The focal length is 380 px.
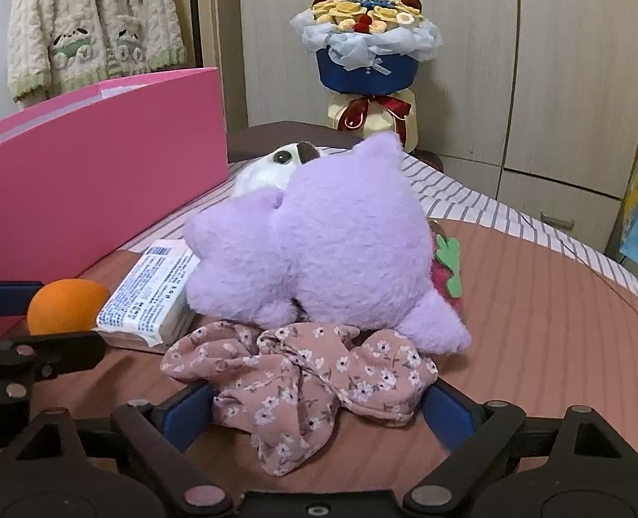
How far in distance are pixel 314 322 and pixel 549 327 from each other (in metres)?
0.140

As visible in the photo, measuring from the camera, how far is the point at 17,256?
0.181 m

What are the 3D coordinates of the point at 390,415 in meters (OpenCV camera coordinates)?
(0.026, 0.056, 0.129)

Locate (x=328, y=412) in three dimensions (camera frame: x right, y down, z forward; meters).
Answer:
(0.003, 0.055, 0.131)

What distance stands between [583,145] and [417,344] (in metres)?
0.889

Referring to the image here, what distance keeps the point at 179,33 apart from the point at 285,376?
1.189 metres

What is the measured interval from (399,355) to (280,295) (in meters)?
0.051

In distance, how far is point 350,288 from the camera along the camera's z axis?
14.0 centimetres

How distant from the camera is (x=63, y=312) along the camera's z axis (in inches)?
6.06

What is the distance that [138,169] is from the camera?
25.6 cm

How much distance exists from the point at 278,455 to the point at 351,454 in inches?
1.13

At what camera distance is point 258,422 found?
0.121m

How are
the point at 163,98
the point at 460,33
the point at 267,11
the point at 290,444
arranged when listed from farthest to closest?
the point at 267,11
the point at 460,33
the point at 163,98
the point at 290,444

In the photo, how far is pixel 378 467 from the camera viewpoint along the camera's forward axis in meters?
0.126

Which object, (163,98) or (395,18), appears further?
(395,18)

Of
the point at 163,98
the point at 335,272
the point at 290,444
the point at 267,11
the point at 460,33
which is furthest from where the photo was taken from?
the point at 267,11

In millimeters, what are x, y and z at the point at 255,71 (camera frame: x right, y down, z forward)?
(-170, -515, 951)

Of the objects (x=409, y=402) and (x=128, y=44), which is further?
(x=128, y=44)

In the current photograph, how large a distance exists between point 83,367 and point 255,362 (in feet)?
0.253

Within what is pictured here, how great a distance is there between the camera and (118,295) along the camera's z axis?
179 mm

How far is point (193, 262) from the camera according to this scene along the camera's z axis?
0.202 metres

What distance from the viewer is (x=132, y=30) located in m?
0.900

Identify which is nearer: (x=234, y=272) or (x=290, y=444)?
(x=290, y=444)
